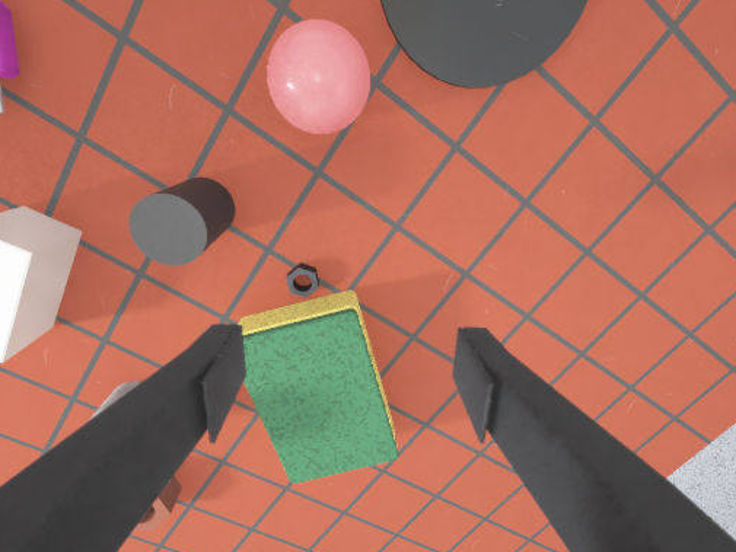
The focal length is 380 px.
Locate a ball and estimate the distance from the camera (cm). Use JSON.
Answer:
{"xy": [318, 76], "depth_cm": 14.2}

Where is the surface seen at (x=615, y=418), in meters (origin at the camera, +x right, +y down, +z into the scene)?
(0.178, 0.102, 0.274)

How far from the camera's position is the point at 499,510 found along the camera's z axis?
11.95 inches

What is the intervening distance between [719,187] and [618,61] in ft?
0.32

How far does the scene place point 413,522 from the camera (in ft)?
0.99

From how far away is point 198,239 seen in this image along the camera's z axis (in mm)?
160

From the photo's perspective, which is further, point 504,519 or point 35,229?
point 504,519

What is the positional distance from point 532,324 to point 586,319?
1.36 inches

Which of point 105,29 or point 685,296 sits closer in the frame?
point 105,29

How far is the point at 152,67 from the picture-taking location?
175mm

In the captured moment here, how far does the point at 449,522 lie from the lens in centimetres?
30.5

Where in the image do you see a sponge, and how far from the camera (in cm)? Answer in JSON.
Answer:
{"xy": [318, 388], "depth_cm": 21.2}

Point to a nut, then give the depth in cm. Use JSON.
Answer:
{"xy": [302, 289], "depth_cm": 21.6}

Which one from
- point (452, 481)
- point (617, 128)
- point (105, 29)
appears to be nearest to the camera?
point (105, 29)

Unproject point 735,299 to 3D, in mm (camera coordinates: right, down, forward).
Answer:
(232, 15, 242)

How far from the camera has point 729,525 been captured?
1.74m

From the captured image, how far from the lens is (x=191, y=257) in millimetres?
162

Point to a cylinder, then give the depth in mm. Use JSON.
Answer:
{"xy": [181, 220], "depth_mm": 156}

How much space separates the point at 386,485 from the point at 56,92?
1.007 ft

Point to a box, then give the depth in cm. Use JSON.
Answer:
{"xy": [29, 276], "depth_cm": 17.4}

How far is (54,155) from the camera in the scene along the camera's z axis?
7.33 inches

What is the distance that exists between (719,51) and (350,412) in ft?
0.86
